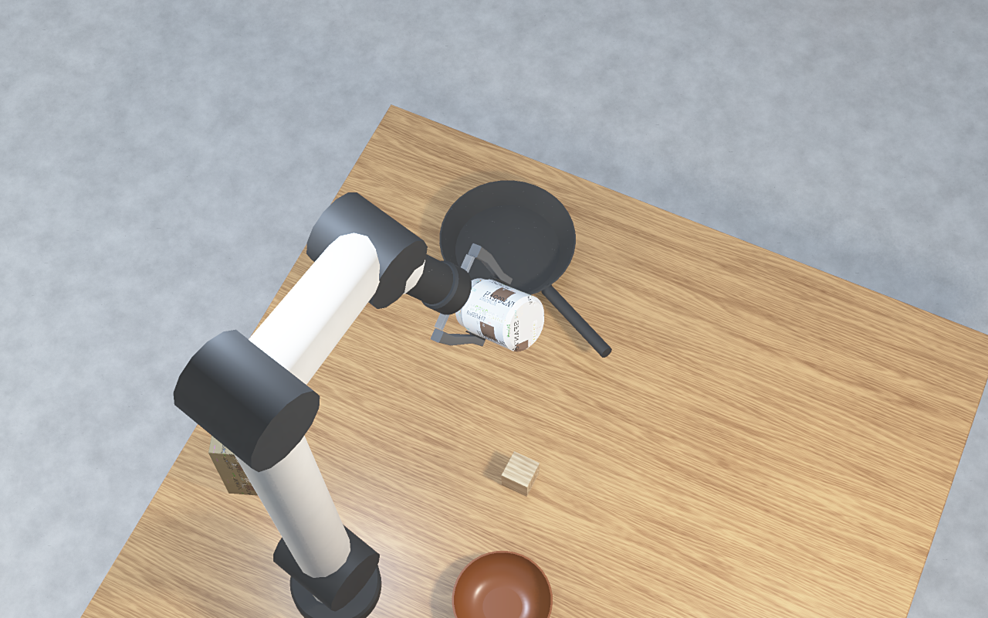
### What's the camera depth reading for the jar @ (502, 314) (meters)? Round it.
Roughly 2.0 m

### Compute the depth of the pan @ (517, 242) in camera coordinates. Use meters. Round it.
Roughly 2.5 m

### What distance is the cube @ (520, 473) from the camera at (meters)? Round it.
Roughly 2.3 m

### How far does the camera sit from the point at (72, 531) (meters)? Round it.
Roughly 3.1 m

### Pick the nearer of the point at (528, 228) and the point at (268, 483).
The point at (268, 483)

